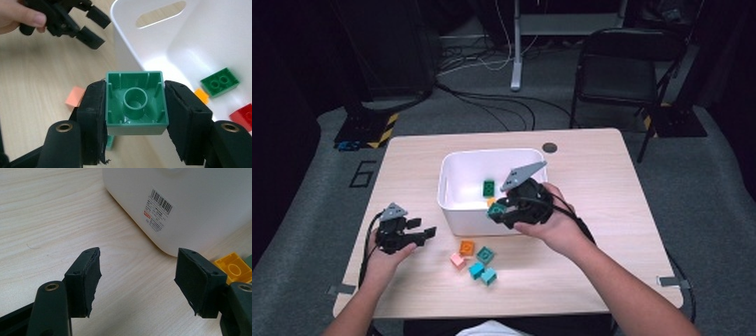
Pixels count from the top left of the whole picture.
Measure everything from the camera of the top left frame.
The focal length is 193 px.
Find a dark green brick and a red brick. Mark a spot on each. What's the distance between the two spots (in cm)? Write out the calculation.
Dark green brick: at (219, 82), depth ≈ 29.7 cm
Red brick: at (248, 115), depth ≈ 27.2 cm
Difference in the image plane ≈ 5.4 cm
Depth difference = 29.7 - 27.2 = 2.5 cm
Distance = √(difference in the image plane² + depth difference²) = √(5.4² + 2.5²) = 6.0 cm
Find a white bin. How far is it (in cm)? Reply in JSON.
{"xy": [161, 22], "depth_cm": 28.5}
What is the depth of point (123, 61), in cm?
22.6
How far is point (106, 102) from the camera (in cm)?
9.4
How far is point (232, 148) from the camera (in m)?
0.06
